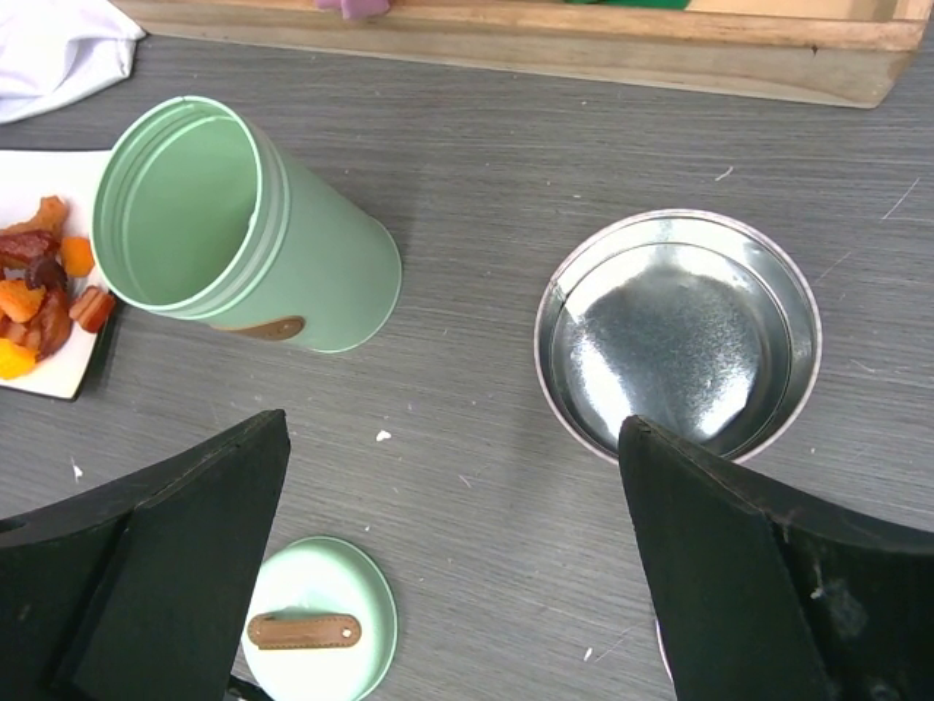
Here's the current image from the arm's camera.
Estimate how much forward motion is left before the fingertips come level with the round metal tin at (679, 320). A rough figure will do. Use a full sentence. The axial distance from the jaws to the round metal tin at (679, 320) is 15cm.
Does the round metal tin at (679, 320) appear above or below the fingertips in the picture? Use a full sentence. The round metal tin at (679, 320) appears above the fingertips in the picture.
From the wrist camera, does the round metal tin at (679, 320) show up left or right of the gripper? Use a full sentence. The round metal tin at (679, 320) lies to the gripper's right.
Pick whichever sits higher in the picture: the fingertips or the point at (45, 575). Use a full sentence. The fingertips are higher in the picture.
